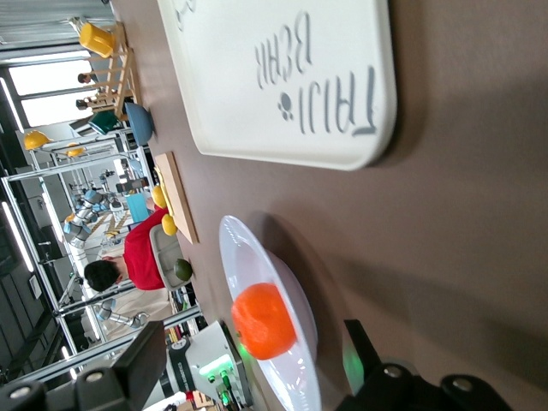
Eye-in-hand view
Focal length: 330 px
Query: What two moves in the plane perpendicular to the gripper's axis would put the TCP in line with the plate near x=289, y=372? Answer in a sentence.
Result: Shift 0.027 meters to the right and 0.138 meters down.
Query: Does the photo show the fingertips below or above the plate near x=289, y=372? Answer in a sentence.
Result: The fingertips appear above the plate near x=289, y=372 in the photo.
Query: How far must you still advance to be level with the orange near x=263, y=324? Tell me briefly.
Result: The orange near x=263, y=324: 0.134 meters.
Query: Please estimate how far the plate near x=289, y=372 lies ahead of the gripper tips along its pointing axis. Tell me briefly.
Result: 0.173 meters from the fingertips.
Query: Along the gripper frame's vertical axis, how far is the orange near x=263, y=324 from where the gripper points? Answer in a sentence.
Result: You'd move 0.065 meters down.
